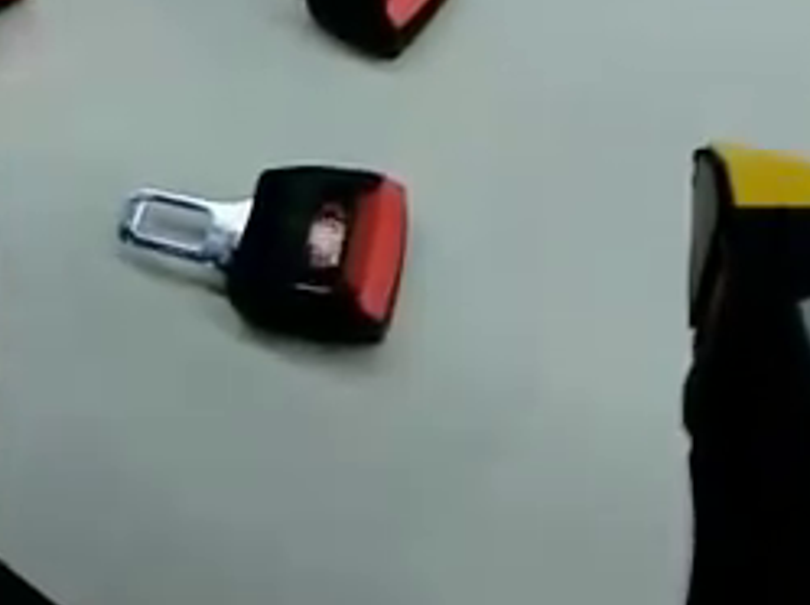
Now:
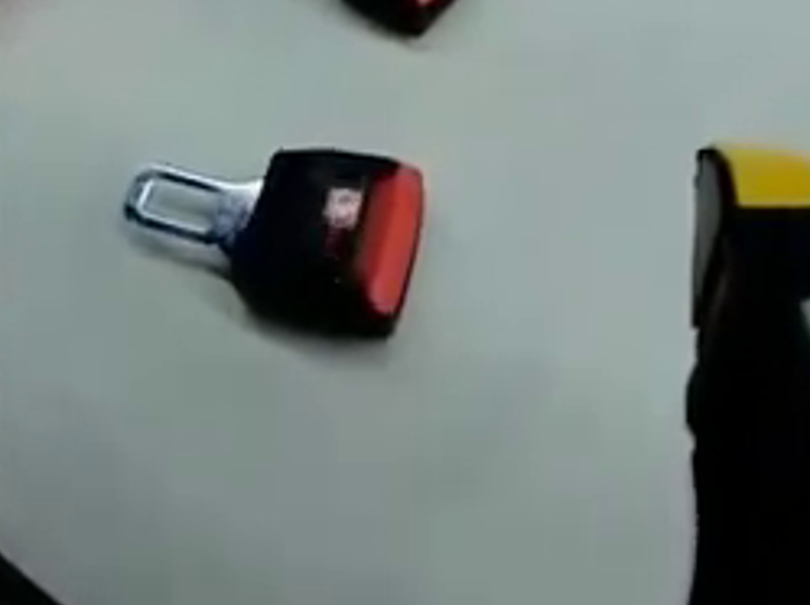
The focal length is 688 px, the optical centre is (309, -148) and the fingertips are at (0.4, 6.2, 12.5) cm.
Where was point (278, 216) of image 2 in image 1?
[267, 232]
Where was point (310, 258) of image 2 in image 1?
[298, 270]
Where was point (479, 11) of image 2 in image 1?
[453, 33]
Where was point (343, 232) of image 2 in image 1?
[330, 244]
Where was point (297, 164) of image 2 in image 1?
[284, 181]
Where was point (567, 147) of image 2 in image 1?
[545, 159]
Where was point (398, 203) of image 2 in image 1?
[383, 216]
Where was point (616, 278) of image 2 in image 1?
[600, 284]
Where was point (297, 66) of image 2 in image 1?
[278, 90]
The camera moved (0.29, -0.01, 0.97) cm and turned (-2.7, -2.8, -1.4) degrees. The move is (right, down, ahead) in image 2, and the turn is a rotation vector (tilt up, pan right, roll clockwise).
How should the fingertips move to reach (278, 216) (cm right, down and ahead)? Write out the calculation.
Match in image 1: (267, 232)
Lens distortion: too large to triangulate
Depth by eye ~ 17.1 cm
Right of the camera ~ -0.9 cm
Down from the camera ~ 10.1 cm
Offset = (right, down, depth) - fingertips = (-0.9, 10.1, 17.1) - (0.4, 6.2, 12.5) = (-1.3, 3.9, 4.6) cm
Between the fingers? no
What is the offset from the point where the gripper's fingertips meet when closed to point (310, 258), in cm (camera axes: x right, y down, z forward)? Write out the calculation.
Match in image 1: (298, 270)
Lens distortion: too large to triangulate
Depth by eye ~ 15.9 cm
Right of the camera ~ 0.0 cm
Down from the camera ~ 10.7 cm
Offset = (right, down, depth) - fingertips = (0.0, 10.7, 15.9) - (0.4, 6.2, 12.5) = (-0.4, 4.5, 3.4) cm
Between the fingers? no
